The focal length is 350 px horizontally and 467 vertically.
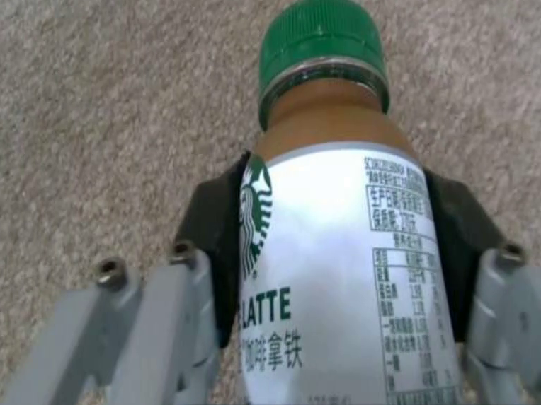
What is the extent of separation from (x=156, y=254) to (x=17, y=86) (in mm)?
84

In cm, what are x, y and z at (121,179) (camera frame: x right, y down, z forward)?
(-5.4, -0.7, 12.9)

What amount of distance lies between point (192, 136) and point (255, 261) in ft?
0.19

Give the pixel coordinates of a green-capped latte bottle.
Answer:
(339, 259)

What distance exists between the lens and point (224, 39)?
5.48 inches

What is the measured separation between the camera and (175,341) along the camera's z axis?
0.07 meters

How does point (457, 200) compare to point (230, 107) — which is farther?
point (230, 107)

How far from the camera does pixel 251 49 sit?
13.7 cm

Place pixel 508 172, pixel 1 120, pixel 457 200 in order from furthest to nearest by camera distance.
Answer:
pixel 1 120 > pixel 508 172 > pixel 457 200

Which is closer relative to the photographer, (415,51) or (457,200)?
(457,200)

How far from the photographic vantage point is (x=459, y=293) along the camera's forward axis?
0.08m

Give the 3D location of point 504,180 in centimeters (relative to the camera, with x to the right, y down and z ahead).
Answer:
(8.3, -0.6, 11.7)

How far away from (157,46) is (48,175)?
2.17 inches

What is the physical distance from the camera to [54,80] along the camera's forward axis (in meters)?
0.14

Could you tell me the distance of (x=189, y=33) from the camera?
0.14 metres

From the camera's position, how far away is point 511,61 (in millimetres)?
127

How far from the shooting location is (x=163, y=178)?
0.13 metres
